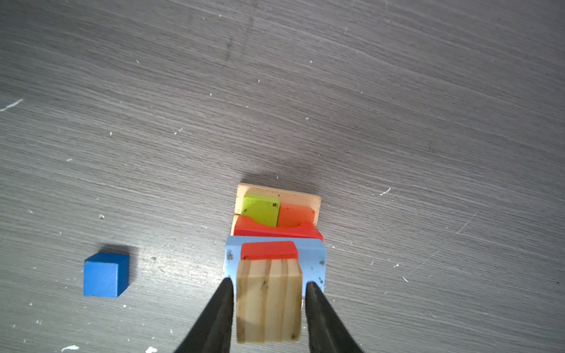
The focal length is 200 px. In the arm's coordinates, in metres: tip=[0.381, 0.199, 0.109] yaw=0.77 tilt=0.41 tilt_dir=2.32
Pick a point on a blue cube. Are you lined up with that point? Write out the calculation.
Blue cube: at (105, 275)
Spot straight below the gripper: (270, 290)
Error right in the image ~ -0.143 m
Error up in the image ~ -0.034 m, after correcting for the viewing angle (in raw pixels, the point is above the landing spot)
Image right, in the arm's axes = (cos(yaw), sin(yaw)) = (cos(0.77), sin(0.77)) = (0.718, 0.696)
Image up, in the arm's axes = (-sin(yaw), cos(yaw)) = (-0.696, 0.718)
Move = error right * image right + error up * image up = -0.143 * (0.718, 0.696) + (-0.034) * (-0.696, 0.718) = (-0.079, -0.124) m
Goal = tip + move = (0.381, 0.199) + (-0.079, -0.124) = (0.302, 0.075) m
Distance to move = sqrt((-0.079)**2 + (-0.124)**2) = 0.147 m
Lined up (within 0.02 m)? 0.147 >= 0.02, so no
